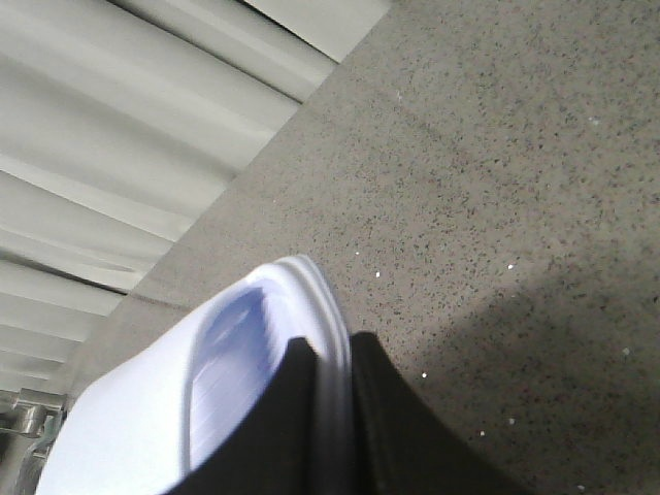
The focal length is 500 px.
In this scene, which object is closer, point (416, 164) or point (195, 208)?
point (416, 164)

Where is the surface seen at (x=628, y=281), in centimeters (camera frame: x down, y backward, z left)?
(2.1, -23.8, -13.8)

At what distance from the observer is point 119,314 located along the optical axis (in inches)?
39.62

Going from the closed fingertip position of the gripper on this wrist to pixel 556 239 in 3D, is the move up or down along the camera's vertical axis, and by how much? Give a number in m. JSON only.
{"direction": "up", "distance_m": 0.030}

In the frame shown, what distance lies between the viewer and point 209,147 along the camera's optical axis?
719 mm

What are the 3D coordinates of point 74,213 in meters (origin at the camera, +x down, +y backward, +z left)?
(-0.036, -0.800, 0.408)

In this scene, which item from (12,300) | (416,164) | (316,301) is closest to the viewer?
(316,301)

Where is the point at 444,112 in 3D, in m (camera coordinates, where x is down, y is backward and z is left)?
(-0.098, -0.399, -0.087)

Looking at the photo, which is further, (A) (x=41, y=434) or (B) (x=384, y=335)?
(A) (x=41, y=434)

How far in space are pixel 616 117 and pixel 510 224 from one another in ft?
0.260

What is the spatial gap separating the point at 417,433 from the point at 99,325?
3.786 feet

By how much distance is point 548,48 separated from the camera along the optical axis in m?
0.335

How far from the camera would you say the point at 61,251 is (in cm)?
88.2

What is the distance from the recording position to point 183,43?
1.908 feet

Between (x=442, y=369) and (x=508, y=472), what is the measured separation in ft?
0.227

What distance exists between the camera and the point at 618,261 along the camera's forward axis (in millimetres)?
246

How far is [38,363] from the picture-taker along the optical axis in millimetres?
1226

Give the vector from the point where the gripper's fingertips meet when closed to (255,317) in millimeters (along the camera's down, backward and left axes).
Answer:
(-2, -68, 30)

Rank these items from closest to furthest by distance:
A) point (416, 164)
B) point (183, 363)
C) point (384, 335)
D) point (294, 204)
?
point (183, 363) → point (384, 335) → point (416, 164) → point (294, 204)

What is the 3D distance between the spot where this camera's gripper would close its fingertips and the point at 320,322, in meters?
0.013

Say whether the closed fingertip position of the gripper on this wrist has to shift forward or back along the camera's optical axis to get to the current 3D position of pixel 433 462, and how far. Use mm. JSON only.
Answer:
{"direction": "back", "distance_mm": 50}

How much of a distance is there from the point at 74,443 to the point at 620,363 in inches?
8.92

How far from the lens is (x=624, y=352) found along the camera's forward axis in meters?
0.229

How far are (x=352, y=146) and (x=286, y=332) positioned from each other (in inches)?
13.84

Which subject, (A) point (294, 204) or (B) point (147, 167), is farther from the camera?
(B) point (147, 167)

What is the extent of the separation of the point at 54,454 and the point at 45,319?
1004mm

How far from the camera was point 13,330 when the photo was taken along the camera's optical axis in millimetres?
1092
